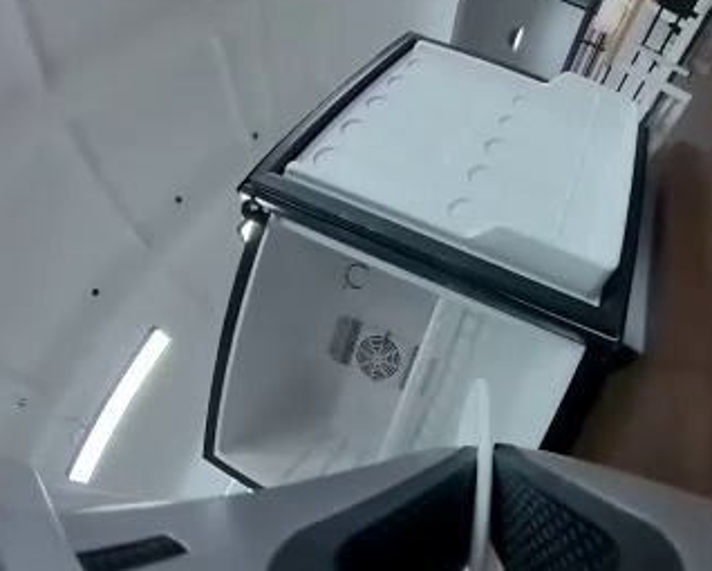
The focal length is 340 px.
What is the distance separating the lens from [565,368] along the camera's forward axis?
318 mm

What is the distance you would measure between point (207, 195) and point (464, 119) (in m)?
3.383

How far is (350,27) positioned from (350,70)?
1.584ft

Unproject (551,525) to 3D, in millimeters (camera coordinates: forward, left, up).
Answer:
(63, -43, -61)

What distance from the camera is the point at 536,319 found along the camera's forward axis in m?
0.306

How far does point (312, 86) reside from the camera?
376.5cm

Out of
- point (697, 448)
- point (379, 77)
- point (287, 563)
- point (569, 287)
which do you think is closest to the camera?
point (287, 563)

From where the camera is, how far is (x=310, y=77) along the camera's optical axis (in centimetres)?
366.8

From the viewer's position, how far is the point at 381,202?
1.214 ft

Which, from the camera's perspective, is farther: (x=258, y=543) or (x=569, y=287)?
(x=569, y=287)

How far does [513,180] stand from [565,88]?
0.218 meters

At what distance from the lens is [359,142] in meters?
0.432

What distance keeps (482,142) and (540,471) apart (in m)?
0.409

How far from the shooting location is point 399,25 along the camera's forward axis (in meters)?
2.898

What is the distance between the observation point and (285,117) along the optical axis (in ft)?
12.213

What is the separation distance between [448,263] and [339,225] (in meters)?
0.126

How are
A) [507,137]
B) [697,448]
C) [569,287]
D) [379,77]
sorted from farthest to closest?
1. [379,77]
2. [507,137]
3. [569,287]
4. [697,448]

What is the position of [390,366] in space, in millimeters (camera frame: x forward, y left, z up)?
(613, -58, -146)

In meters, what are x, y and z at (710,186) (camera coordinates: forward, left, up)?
(0.221, -0.371, 0.115)

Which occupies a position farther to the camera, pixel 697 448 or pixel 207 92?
pixel 207 92

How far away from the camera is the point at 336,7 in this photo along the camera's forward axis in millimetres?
2997

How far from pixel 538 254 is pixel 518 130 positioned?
207 millimetres

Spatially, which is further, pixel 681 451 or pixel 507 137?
pixel 507 137
